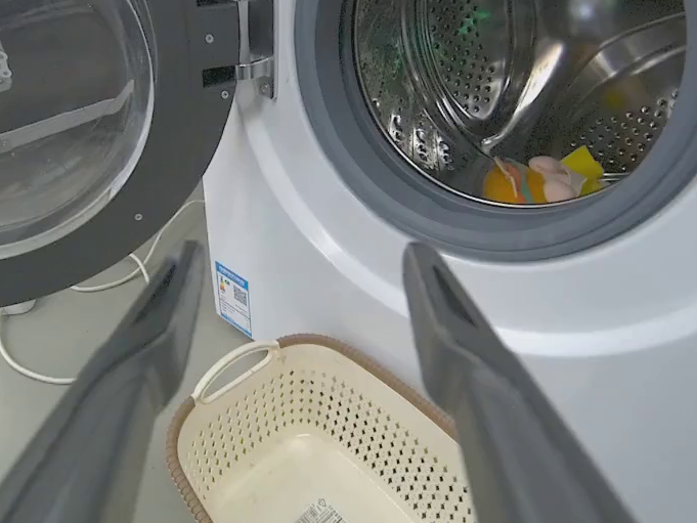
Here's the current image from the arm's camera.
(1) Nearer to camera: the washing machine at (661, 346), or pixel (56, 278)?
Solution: washing machine at (661, 346)
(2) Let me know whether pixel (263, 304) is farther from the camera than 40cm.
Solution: yes
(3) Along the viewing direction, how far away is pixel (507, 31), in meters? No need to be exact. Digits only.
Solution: 0.71
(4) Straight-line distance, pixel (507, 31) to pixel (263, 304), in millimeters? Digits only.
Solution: 511
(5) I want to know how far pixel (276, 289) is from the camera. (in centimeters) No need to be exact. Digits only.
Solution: 65
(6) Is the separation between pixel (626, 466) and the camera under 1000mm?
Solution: yes
